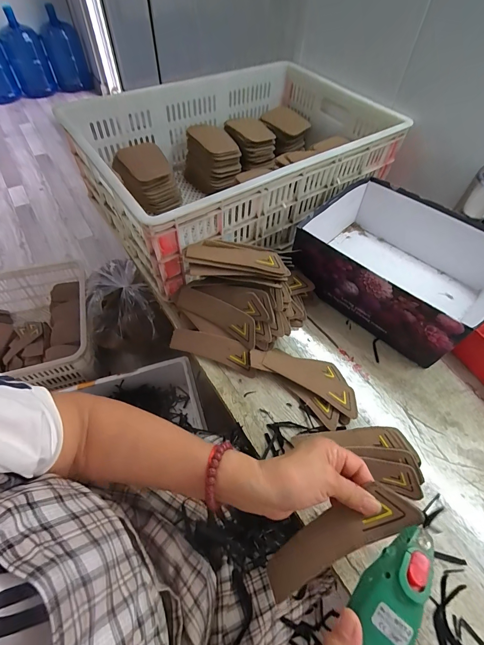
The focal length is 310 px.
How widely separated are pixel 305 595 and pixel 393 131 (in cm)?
78.8

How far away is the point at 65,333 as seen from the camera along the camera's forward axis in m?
1.070

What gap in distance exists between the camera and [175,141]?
841 mm

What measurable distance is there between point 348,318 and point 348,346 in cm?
5.8

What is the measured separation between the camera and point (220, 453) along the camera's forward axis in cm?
29.4

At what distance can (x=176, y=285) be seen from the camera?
21.94 inches

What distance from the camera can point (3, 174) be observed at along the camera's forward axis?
87.19 inches

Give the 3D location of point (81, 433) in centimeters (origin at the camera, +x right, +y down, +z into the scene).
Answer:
(-15.7, 10.9, 30.5)

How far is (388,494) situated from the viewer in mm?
285

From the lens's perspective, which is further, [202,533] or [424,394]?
[424,394]

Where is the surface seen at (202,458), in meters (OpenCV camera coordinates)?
(-0.037, 0.128, 0.292)

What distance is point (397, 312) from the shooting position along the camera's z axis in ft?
1.583

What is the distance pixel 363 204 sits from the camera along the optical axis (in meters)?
0.703

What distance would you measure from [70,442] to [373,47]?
129.8cm

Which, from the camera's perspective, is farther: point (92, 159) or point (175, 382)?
point (175, 382)

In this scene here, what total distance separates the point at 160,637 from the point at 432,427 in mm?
424

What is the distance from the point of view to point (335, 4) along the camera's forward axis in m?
0.819

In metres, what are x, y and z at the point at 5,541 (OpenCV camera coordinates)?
(-0.124, 0.115, 0.162)

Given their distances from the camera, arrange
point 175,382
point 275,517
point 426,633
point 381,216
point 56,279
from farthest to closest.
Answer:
point 56,279
point 175,382
point 381,216
point 426,633
point 275,517

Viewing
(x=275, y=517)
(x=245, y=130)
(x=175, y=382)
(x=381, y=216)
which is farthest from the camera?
(x=175, y=382)

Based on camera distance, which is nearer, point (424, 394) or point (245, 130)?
point (424, 394)

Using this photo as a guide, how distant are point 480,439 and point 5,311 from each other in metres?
1.516

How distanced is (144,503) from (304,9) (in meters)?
1.130
